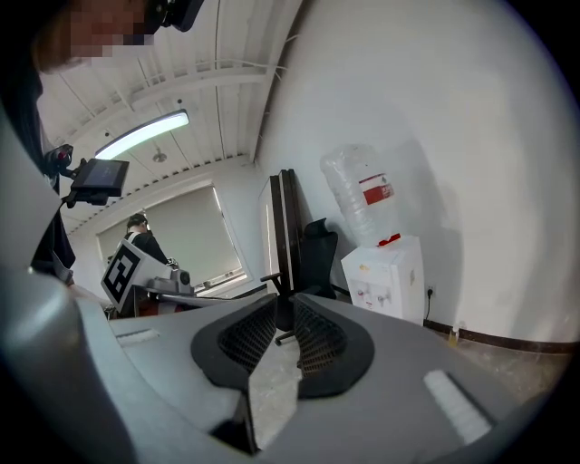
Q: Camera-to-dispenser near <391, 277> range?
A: 0.41 m
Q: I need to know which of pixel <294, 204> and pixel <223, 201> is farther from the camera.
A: pixel <223, 201>
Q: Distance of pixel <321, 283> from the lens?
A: 1.10 m
